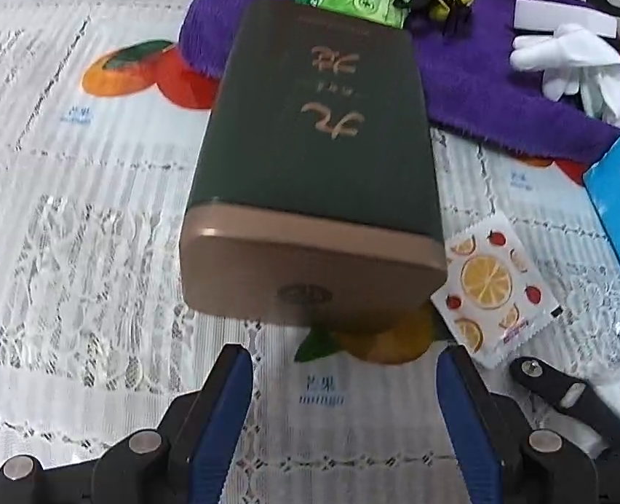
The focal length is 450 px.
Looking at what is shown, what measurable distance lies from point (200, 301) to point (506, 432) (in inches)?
4.31

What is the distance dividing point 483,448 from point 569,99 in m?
0.299

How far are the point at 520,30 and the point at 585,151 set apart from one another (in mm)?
151

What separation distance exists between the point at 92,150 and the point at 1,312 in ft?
0.278

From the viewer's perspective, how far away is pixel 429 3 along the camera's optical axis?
0.847ft

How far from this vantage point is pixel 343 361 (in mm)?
170

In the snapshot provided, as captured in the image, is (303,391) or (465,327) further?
(465,327)

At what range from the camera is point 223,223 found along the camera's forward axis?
0.117 metres

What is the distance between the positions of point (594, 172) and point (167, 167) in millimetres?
252

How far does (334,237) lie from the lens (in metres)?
0.122

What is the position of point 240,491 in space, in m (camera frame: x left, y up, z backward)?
(0.025, -0.082, -0.137)

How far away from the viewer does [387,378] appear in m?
0.170

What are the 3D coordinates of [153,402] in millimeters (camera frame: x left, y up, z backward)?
(56, -53, -145)

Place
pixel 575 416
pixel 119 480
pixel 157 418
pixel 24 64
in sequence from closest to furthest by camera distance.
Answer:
1. pixel 119 480
2. pixel 157 418
3. pixel 575 416
4. pixel 24 64

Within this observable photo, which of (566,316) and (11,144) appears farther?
(566,316)

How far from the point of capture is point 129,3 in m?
0.239

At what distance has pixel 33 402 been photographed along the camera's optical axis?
13.3 centimetres

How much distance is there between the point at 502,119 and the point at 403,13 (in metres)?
0.094

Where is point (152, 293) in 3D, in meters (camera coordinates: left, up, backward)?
(0.061, -0.016, -0.164)

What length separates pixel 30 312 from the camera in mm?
147

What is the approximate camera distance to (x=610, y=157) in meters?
0.226

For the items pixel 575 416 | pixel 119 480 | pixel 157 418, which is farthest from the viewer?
pixel 575 416
